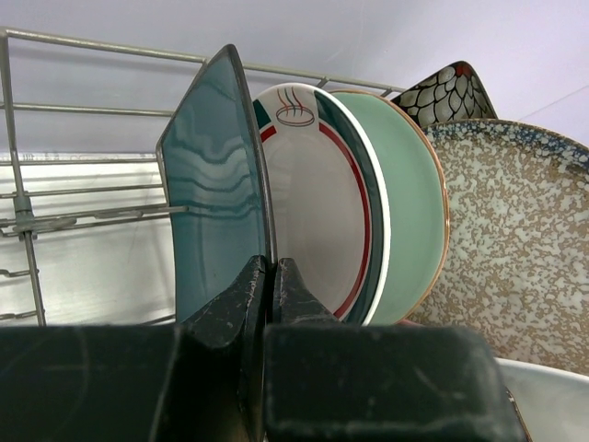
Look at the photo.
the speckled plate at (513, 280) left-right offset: Right: 6.7 inches.
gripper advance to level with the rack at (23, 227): 3.0 inches.
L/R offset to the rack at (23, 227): Left: 7.2 inches.
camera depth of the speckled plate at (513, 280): 10.3 inches.
